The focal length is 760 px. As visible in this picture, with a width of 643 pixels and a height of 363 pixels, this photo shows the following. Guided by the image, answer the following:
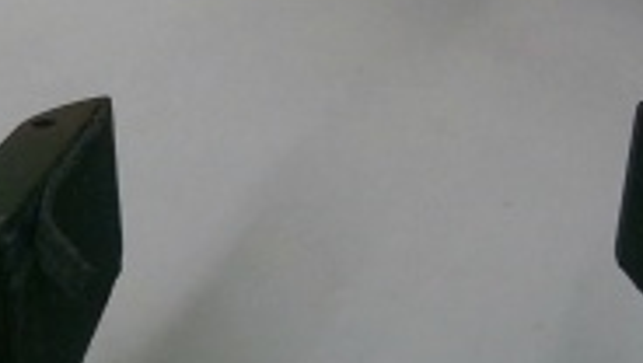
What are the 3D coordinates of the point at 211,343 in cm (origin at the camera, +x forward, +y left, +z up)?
(14.5, 2.1, -3.1)

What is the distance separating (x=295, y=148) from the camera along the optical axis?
0.572 feet

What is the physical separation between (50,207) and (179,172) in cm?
8.4

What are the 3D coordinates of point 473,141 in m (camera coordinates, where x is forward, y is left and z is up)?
(0.191, -0.038, 0.010)

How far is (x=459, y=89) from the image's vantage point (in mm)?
200

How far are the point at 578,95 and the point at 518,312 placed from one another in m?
0.072

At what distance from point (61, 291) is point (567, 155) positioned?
148 millimetres

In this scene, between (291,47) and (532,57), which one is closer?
(291,47)

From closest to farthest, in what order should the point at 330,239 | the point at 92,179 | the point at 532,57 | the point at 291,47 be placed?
the point at 92,179, the point at 330,239, the point at 291,47, the point at 532,57

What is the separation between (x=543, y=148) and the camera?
0.196 m

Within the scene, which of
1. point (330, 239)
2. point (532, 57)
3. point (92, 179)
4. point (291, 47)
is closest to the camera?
point (92, 179)

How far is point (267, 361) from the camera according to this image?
0.479ft

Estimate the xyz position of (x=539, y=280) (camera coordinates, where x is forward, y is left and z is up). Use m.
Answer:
(0.174, -0.049, -0.022)

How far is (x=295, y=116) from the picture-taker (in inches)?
7.06

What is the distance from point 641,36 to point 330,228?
0.128 metres

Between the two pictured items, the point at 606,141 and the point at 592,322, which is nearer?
the point at 592,322

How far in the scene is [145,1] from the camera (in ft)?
0.611

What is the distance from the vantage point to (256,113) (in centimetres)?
17.7

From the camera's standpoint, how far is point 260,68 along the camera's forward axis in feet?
0.606

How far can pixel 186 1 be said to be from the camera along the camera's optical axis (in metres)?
0.190

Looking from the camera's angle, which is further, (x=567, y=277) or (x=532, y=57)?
(x=532, y=57)

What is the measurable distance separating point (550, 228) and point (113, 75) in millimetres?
108

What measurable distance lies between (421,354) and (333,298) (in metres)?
0.021
